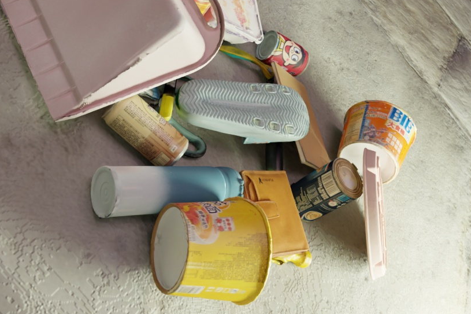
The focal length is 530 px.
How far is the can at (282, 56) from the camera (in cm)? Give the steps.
Opposite edges: (261, 41), (305, 69)
True size parallel to the image plane ~ 10.6 cm
Size in pixels = sqrt((305 - 261)**2 + (69 - 41)**2) = 52 px
Distance from the camera = focal length * true size / size in pixels = 530 * 10.6 / 52 = 108.0 cm
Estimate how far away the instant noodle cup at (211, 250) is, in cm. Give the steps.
Opposite edges: (150, 250), (272, 250)
True size parallel to the image plane ~ 15.4 cm
Size in pixels = 272 - 150 = 122 px
Distance from the camera = focal length * true size / size in pixels = 530 * 15.4 / 122 = 66.9 cm
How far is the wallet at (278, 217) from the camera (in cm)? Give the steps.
Opposite edges: (260, 170), (287, 257)
True size parallel to the image plane ~ 13.7 cm
Size in pixels = sqrt((287 - 260)**2 + (257 - 170)**2) = 91 px
Distance from the camera = focal length * true size / size in pixels = 530 * 13.7 / 91 = 79.8 cm
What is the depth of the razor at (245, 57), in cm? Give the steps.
Opposite edges: (222, 44), (273, 77)
True size parallel to the image plane ~ 11.7 cm
Size in pixels = sqrt((273 - 222)**2 + (77 - 44)**2) = 61 px
Distance from the camera = focal length * true size / size in pixels = 530 * 11.7 / 61 = 101.7 cm
